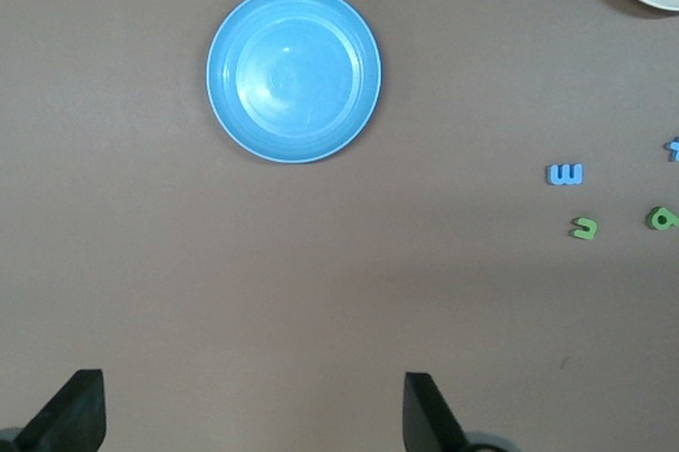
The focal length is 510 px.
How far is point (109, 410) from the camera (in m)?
0.667
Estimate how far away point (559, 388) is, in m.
0.636
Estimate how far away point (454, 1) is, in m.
0.585
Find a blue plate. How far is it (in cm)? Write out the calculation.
Location: (295, 59)
Endpoints: (207, 74), (380, 74)
Size in the image = 380 - 207 = 173 px
True size ≈ 19.8 cm
Depth = focal length × true size / size in the image = 510 × 19.8 / 173 = 58.4 cm
